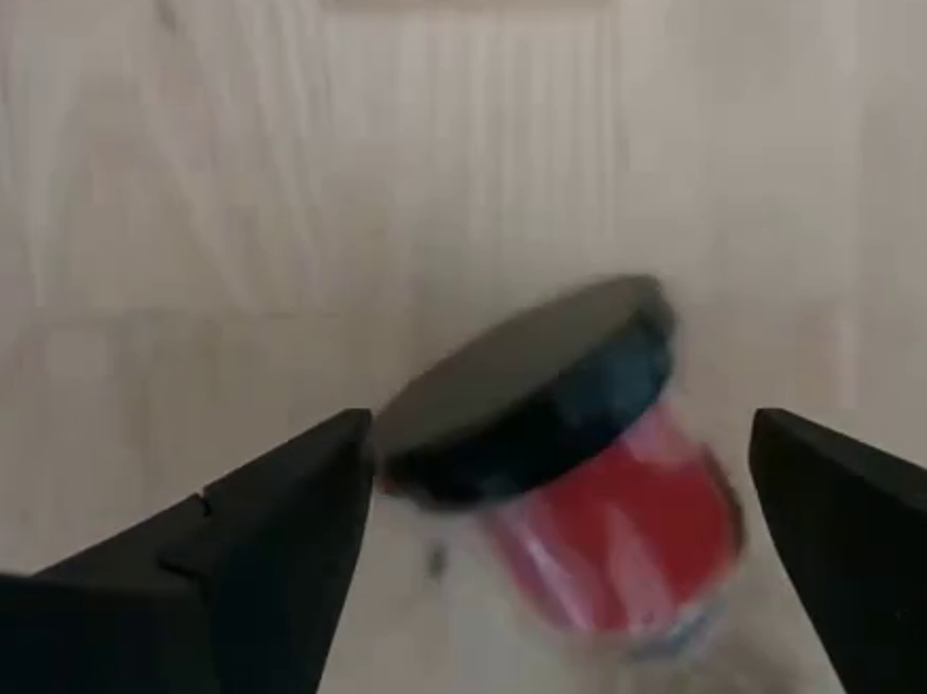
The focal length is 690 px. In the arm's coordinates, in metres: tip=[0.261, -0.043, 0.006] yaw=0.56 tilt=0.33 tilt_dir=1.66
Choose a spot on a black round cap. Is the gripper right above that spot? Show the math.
Black round cap: pixel (517, 409)
Going straight down, the gripper lands at: (561, 433)
Error right in the picture ≈ -0.011 m
Error up in the picture ≈ 0.008 m
Picture right, in the arm's axes = (cos(yaw), sin(yaw)) = (cos(0.56), sin(0.56)) = (0.847, 0.531)
Picture up, in the arm's axes = (-sin(yaw), cos(yaw)) = (-0.531, 0.847)
Move = error right × picture right + error up × picture up = -0.011 × (0.847, 0.531) + 0.008 × (-0.531, 0.847) = (-0.014, 0.001) m
Target = tip + move = (0.261, -0.043) + (-0.014, 0.001) = (0.247, -0.042) m
Distance to move = √((-0.014)² + 0.001²) = 0.014 m
Lined up (within 0.02 m)? 0.014 < 0.02, so yes
